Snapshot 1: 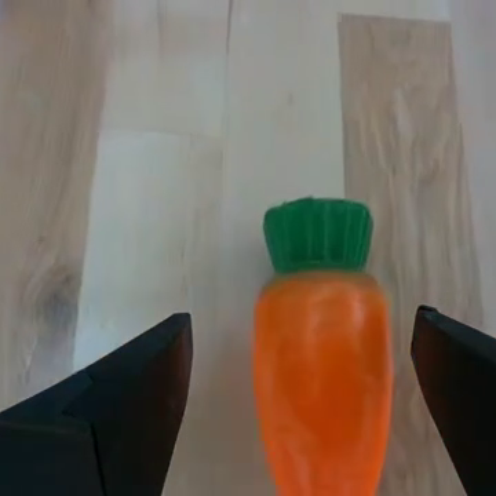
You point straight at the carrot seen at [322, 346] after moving 0.6cm right and 0.4cm down.
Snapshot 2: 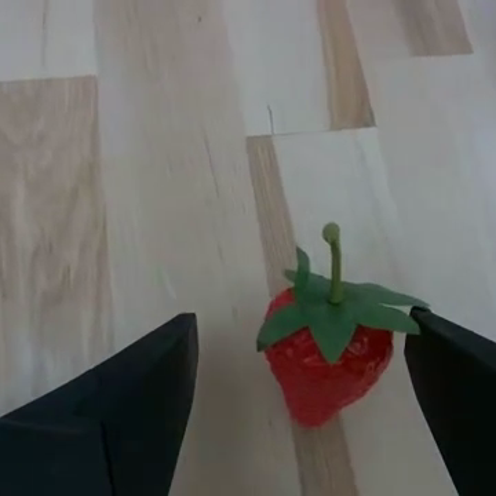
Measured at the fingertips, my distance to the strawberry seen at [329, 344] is 1.8cm.
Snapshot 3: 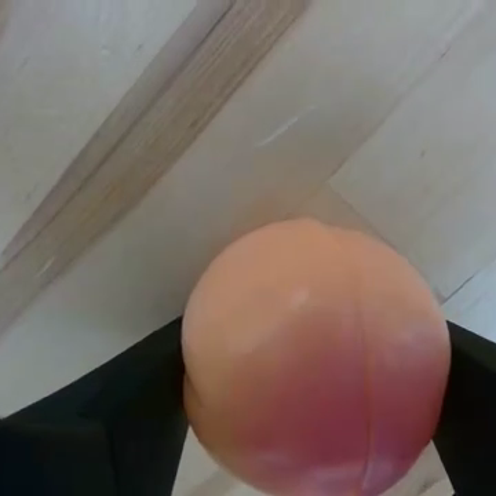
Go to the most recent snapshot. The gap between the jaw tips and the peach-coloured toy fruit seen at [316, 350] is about 3.6cm.
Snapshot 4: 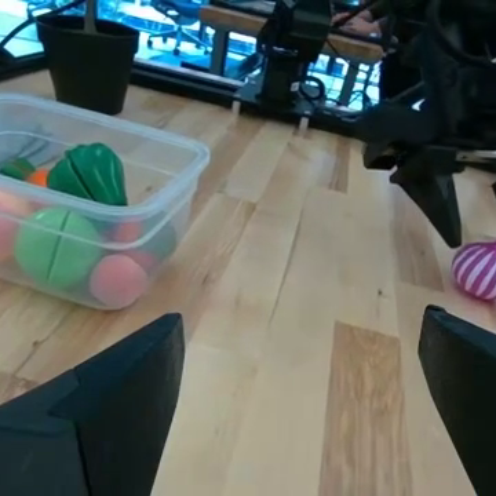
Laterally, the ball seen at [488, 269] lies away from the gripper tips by 17.4cm right.
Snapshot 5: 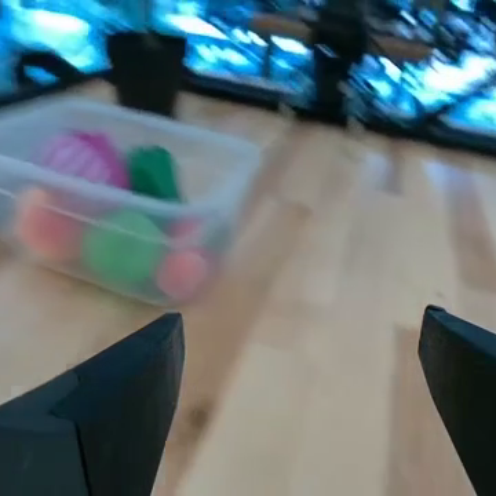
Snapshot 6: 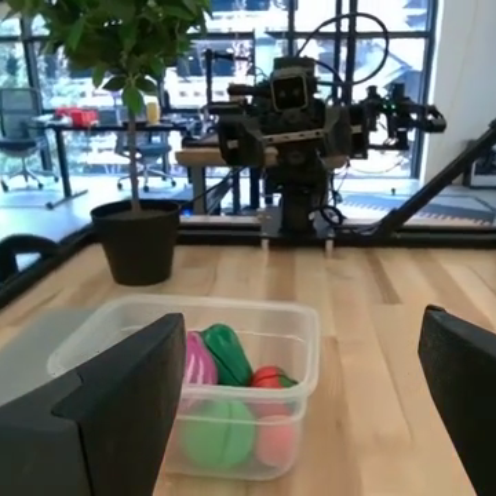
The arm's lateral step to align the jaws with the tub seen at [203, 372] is 4.5cm left.
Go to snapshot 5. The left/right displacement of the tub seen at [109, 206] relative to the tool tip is 9.2cm left.
